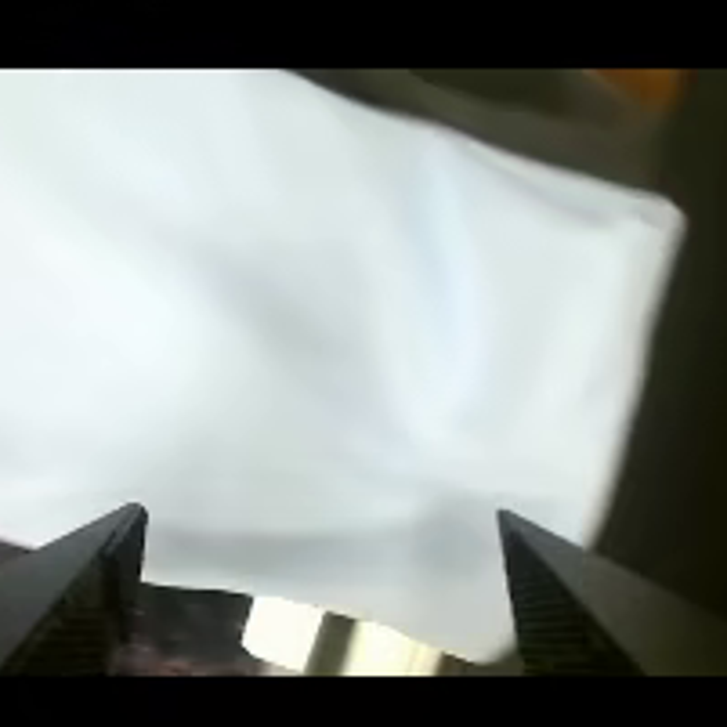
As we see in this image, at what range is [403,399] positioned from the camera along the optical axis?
14.67 inches

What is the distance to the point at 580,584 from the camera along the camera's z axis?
129 mm

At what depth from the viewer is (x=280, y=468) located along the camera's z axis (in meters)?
0.389

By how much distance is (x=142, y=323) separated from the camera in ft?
1.201

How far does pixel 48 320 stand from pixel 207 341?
73mm

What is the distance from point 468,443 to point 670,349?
0.093 metres

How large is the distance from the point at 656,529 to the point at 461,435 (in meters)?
0.101

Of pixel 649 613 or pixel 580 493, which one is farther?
pixel 580 493

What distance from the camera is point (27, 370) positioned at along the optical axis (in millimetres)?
379

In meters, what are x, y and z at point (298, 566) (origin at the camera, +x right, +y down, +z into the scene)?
(-0.032, 0.101, 0.410)

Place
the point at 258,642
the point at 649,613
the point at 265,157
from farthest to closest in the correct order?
the point at 258,642 → the point at 265,157 → the point at 649,613

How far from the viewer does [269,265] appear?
1.161 ft

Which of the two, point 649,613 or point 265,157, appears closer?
point 649,613

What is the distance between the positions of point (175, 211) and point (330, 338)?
84 millimetres

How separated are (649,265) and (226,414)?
19.1 cm

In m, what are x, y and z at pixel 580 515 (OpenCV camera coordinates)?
(0.100, 0.070, 0.389)

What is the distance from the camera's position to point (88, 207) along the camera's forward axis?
34.8 cm

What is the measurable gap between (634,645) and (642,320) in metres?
0.264

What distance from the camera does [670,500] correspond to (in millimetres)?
384

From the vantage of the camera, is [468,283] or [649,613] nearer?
[649,613]

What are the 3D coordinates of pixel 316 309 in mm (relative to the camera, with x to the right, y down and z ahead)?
(-20, -23, 359)

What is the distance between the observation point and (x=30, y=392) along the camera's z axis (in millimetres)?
382

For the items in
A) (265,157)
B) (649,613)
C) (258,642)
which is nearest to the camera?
(649,613)
